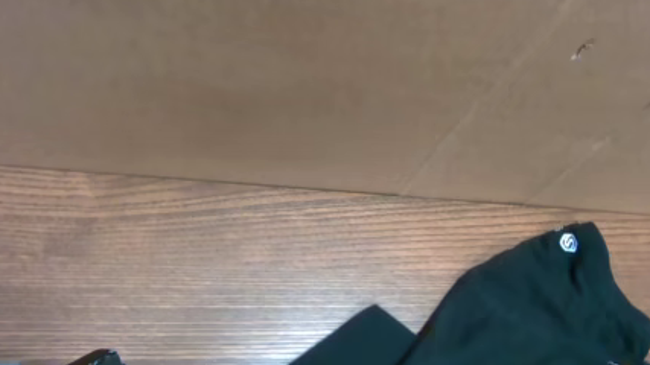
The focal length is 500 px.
the point at (229,355) camera range (meters) = 0.411
camera-to-point at (247,330) distance (meters) = 0.423
the point at (264,107) z-depth (meters) = 0.365
